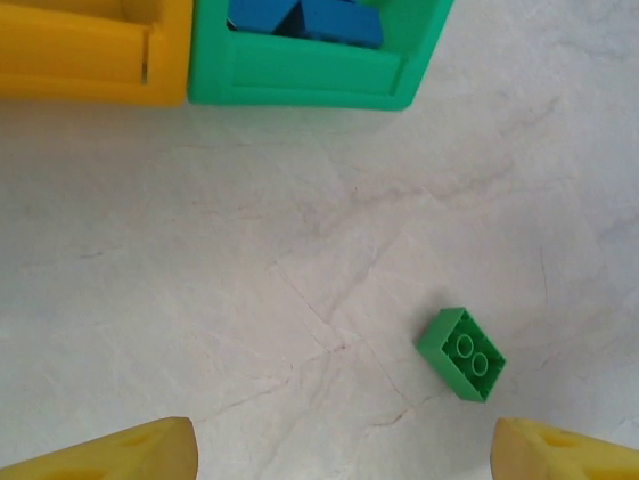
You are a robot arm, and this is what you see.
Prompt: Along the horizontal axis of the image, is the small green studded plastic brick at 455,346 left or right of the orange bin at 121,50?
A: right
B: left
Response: A

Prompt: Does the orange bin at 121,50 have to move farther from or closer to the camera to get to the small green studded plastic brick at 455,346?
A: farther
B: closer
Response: A

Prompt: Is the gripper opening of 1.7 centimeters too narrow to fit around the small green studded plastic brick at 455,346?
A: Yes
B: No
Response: A

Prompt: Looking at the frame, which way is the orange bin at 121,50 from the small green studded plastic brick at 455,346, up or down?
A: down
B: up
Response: B

